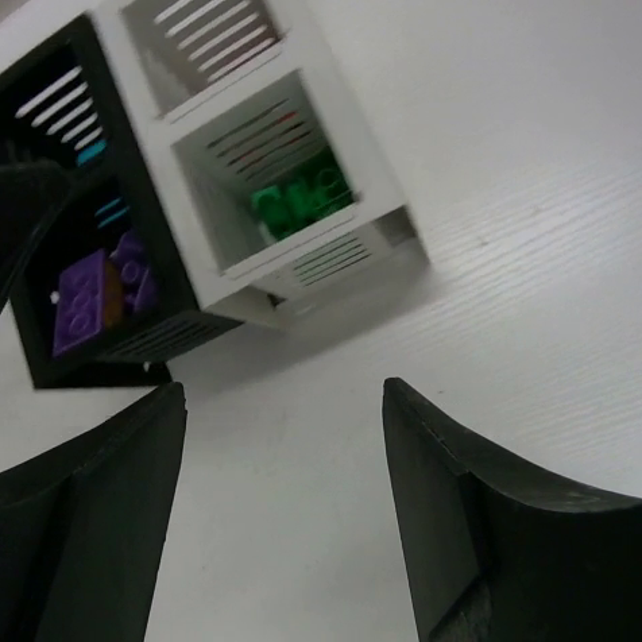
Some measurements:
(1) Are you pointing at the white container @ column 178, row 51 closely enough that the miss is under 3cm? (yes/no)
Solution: no
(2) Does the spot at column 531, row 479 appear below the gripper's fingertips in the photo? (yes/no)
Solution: yes
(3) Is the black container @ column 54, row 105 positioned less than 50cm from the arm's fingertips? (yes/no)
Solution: yes
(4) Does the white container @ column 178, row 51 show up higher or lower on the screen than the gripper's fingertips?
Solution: higher
